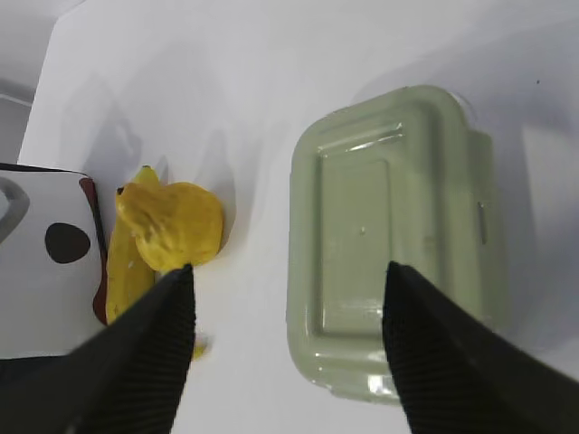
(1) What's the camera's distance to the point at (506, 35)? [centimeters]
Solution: The point at (506, 35) sits about 25.4 centimeters away.
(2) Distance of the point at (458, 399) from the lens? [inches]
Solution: About 2.9 inches.
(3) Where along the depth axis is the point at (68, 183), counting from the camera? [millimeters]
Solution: About 520 millimeters from the camera.
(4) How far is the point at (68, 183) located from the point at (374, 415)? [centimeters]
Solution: I get 43.1 centimeters.
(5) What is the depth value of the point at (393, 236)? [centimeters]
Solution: 20.5 centimeters, roughly.
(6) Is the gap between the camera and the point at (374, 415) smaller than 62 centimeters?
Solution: yep
